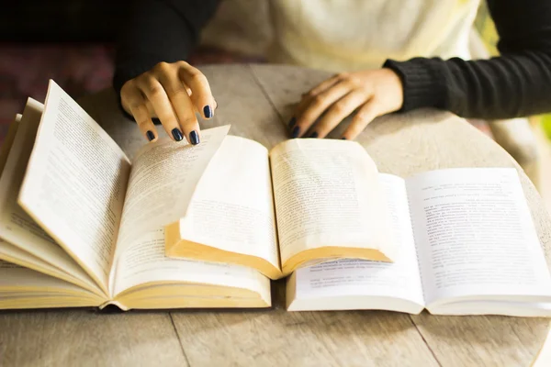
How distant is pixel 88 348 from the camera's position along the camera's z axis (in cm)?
58

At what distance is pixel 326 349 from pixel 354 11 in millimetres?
773

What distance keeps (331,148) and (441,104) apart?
29 cm

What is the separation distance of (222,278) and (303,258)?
0.32ft

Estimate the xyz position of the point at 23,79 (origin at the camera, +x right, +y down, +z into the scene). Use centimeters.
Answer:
(-77, -32, 154)

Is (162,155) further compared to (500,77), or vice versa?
(500,77)

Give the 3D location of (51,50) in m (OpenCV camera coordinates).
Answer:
(-0.73, -0.43, 1.64)

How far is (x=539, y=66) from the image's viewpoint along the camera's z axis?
94 centimetres

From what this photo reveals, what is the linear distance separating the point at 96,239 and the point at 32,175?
4.1 inches

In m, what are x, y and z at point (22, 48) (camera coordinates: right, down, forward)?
(-0.83, -0.45, 1.66)

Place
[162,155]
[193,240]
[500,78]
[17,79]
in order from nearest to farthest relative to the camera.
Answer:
[193,240]
[162,155]
[500,78]
[17,79]

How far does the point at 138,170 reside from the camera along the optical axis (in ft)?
2.25

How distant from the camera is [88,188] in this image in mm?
614

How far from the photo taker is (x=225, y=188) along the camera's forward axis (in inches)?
25.2

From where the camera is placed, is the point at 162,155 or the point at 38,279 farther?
the point at 162,155

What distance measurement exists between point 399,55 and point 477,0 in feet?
0.62

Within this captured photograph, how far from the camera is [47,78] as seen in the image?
1.54m

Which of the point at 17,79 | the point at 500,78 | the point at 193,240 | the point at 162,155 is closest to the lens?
the point at 193,240

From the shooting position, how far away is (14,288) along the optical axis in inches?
22.4

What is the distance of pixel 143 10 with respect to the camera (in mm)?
1013

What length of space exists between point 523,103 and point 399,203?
1.35 feet

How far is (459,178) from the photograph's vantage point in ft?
2.42

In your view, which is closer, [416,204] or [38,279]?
[38,279]
